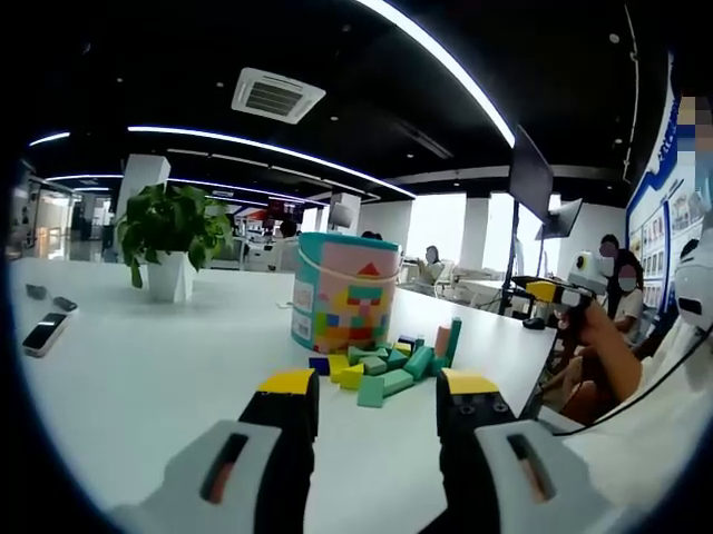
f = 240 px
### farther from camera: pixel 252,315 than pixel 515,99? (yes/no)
no

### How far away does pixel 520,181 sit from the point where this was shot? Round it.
Approximately 86 centimetres.

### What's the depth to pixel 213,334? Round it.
That's 35 centimetres.

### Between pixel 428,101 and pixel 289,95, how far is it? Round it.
Straight line: 169 centimetres.

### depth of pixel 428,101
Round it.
Close to 236 centimetres.

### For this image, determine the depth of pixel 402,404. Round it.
I'd estimate 26 centimetres.

